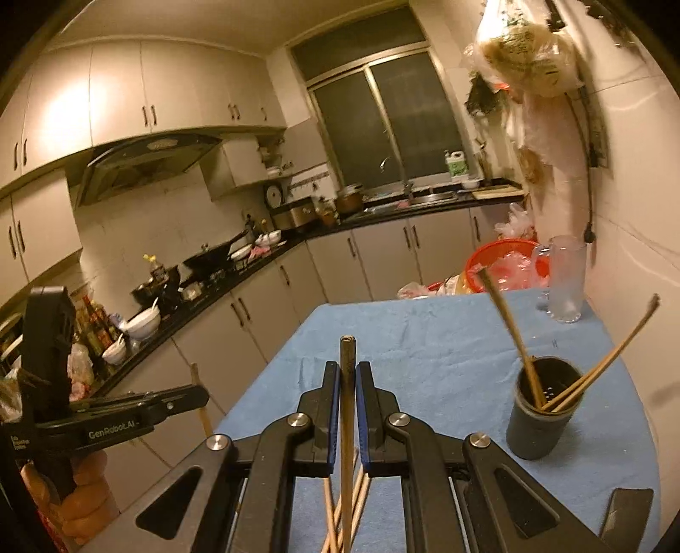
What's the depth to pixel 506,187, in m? 1.24
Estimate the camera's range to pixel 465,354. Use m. 0.40
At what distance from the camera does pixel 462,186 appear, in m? 1.58
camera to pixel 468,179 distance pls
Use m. 1.59
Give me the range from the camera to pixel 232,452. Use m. 0.06
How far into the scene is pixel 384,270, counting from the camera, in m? 1.65
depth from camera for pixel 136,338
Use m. 0.78
